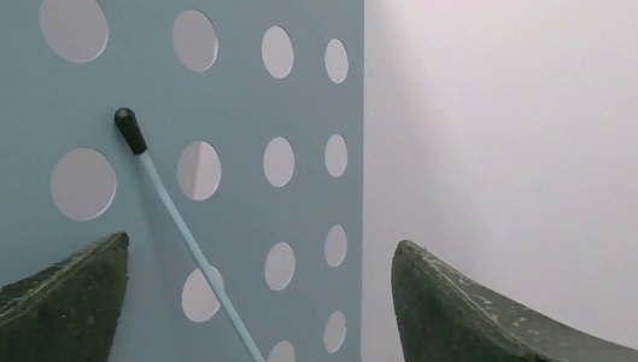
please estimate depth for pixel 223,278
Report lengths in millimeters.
182 mm
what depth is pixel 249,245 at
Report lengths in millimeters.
192 mm
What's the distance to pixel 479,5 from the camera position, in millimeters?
626 mm
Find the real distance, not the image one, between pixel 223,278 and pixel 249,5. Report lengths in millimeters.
98 mm
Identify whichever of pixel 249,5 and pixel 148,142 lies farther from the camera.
pixel 249,5
